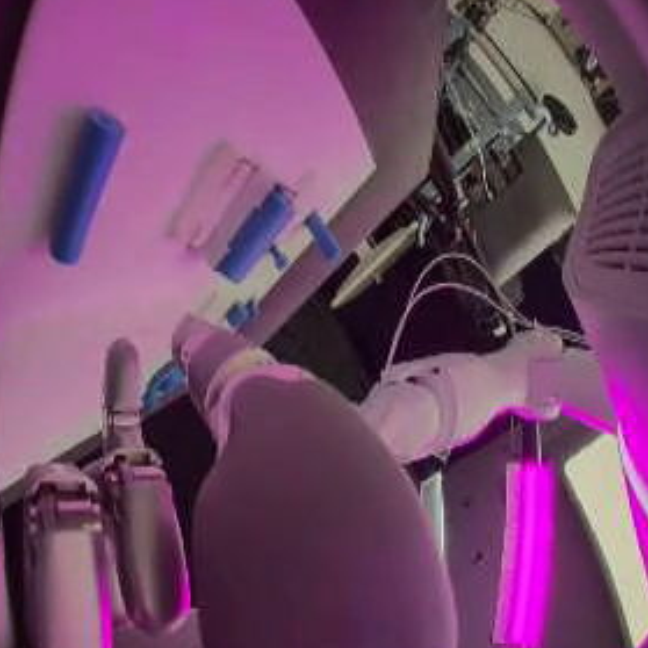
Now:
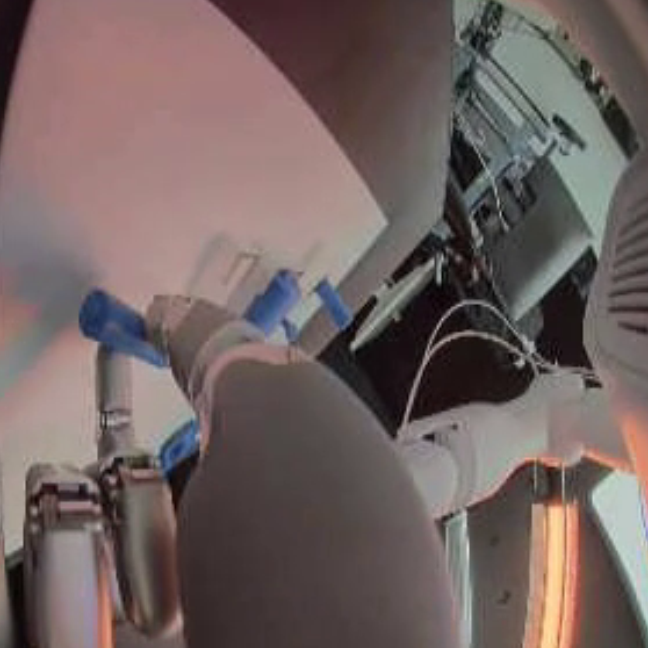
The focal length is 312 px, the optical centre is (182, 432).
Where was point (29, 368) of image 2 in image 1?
[33, 253]
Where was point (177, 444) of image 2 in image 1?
[162, 382]
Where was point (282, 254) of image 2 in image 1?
[279, 172]
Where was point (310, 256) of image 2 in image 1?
[304, 180]
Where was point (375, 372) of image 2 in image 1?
[354, 330]
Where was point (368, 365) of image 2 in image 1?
[348, 324]
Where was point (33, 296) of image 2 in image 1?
[48, 171]
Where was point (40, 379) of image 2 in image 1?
[43, 270]
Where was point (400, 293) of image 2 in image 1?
[382, 255]
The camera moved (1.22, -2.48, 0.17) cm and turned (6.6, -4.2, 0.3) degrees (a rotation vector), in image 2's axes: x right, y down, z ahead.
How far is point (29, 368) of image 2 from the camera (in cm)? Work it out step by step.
Match in image 1: (33, 253)
Lens distortion: too large to triangulate
Depth ≈ 12.8 cm
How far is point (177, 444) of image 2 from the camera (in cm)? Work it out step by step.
Match in image 1: (162, 382)
Lens distortion: too large to triangulate
Depth ≈ 39.8 cm
